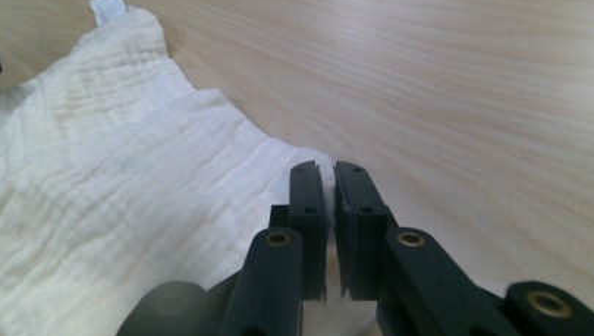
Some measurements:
Prompt: Tell me how far into the scene the cloth at pixel (121, 197) sits, measured from the camera. I need it in cm. Reply in plain English.
Response: The depth is 16.2 centimeters.

Prompt: Distance from camera: which is greater, point (451, 116) or point (253, 270)? Reply in plain English.
Response: Point (451, 116) is further.

Prompt: Point (229, 79) and point (481, 104): which of them is farther from the lens? Reply in plain English.
Response: Point (229, 79).

Prompt: Am I right that point (346, 170) is closer to the camera than point (153, 101), or not?
Response: yes

Prompt: does point (169, 179) sit further than 21 centimeters away from the lens
Response: no

Prompt: Now find how far the cloth at pixel (121, 197) is from point (153, 101). I need it in cm. Reply in plain English.
Response: roughly 6.9 centimeters

